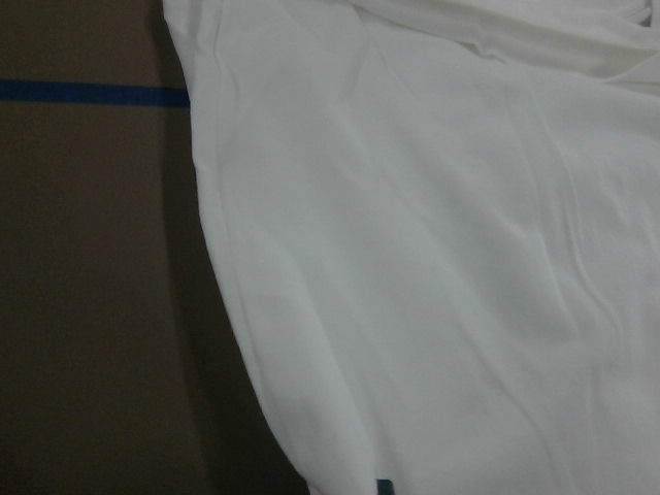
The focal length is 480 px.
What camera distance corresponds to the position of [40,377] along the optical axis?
0.15m

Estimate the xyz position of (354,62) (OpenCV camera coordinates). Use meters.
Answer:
(0.012, -0.093, 0.237)

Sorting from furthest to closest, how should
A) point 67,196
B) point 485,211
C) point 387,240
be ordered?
point 485,211 → point 387,240 → point 67,196

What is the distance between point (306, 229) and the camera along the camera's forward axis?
197 millimetres

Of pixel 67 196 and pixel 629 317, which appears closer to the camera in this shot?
pixel 67 196

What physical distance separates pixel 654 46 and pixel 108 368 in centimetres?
38.0

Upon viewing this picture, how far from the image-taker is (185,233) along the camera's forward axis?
185 mm

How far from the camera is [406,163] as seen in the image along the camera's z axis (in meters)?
0.22

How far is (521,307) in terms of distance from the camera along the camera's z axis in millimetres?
212

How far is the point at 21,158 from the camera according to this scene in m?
0.18

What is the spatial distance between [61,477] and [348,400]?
93mm

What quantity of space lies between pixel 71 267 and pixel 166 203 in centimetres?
4.1

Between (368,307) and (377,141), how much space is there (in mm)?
80

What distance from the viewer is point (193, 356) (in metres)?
0.17

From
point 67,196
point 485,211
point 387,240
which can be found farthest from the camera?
point 485,211

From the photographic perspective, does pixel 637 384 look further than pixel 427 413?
Yes

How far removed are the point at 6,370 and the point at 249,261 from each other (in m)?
0.09

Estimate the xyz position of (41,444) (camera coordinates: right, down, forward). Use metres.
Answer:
(-0.089, 0.060, 0.147)

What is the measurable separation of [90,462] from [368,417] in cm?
9.3

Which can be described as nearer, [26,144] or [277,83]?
[26,144]

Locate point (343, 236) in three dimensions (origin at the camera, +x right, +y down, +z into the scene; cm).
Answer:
(0.6, -0.6, 20.1)

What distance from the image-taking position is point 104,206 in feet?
0.60

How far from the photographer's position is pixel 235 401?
16.7cm
